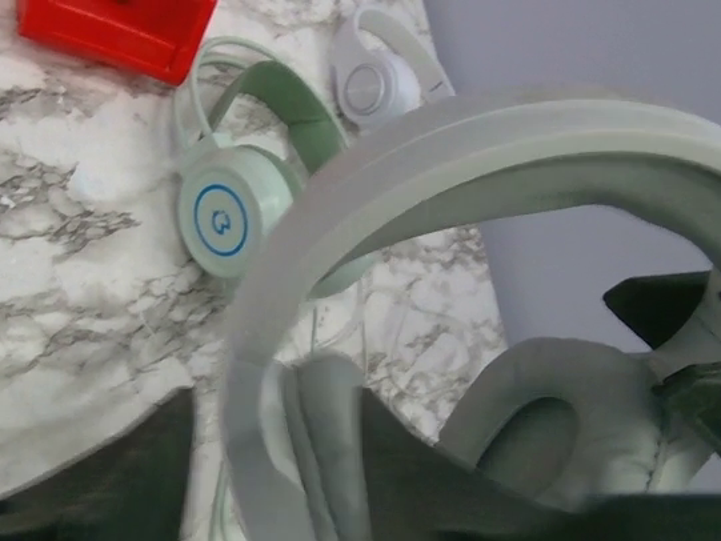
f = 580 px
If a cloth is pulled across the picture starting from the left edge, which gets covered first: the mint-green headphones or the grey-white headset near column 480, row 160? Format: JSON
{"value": "the mint-green headphones"}
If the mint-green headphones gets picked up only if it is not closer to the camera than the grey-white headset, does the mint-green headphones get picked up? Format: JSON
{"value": "yes"}
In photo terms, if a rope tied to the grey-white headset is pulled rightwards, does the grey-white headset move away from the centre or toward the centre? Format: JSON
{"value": "away from the centre"}
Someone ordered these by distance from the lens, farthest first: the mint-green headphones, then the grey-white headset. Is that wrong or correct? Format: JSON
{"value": "correct"}
